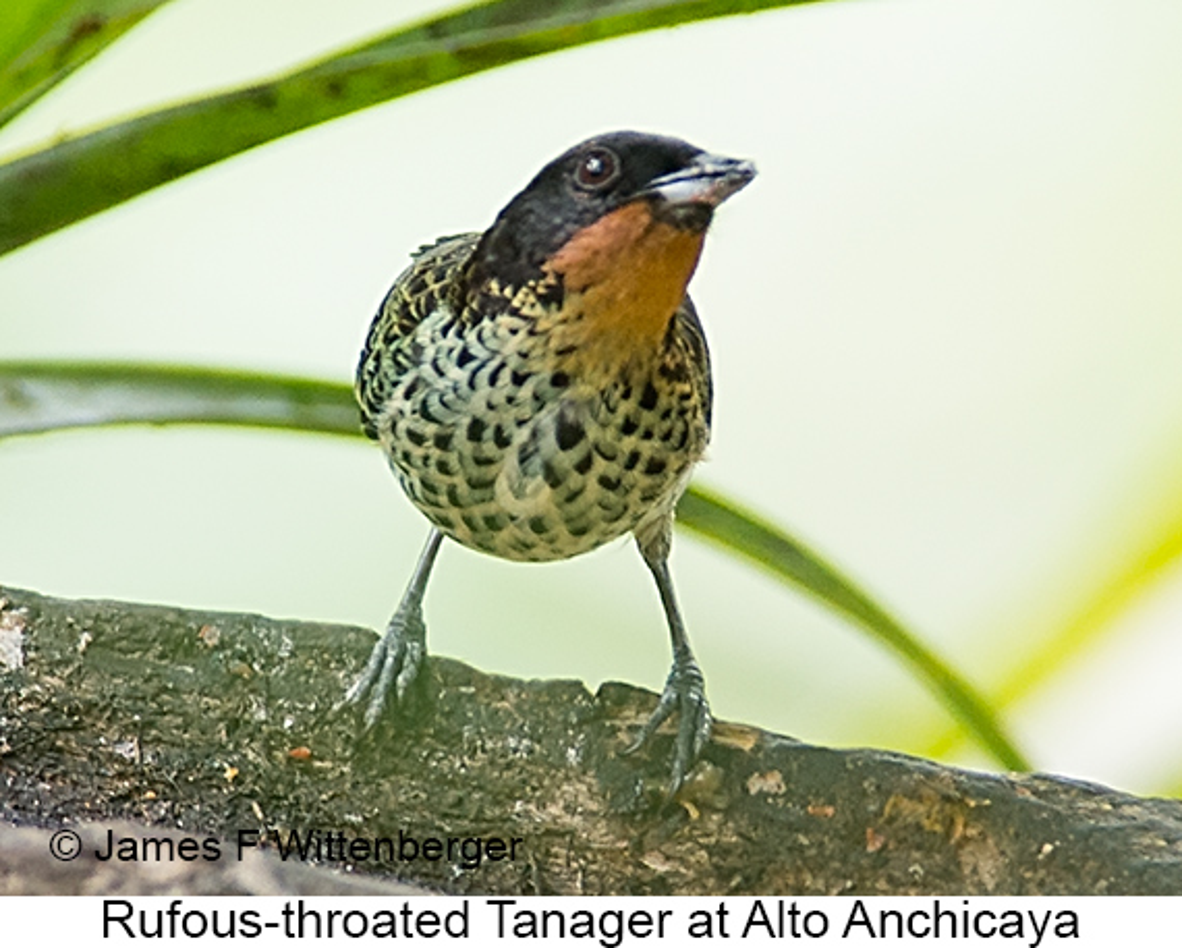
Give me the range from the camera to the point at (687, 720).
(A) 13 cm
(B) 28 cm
(B)
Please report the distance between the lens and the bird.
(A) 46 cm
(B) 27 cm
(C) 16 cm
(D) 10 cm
(B)
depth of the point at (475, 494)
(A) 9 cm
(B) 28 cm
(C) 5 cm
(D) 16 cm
(B)
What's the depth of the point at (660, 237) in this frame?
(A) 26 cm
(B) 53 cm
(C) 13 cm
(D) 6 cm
(A)
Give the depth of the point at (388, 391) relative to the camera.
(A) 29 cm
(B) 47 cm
(A)
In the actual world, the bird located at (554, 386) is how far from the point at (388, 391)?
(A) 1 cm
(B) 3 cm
(B)
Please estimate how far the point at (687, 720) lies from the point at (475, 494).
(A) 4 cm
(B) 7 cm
(A)
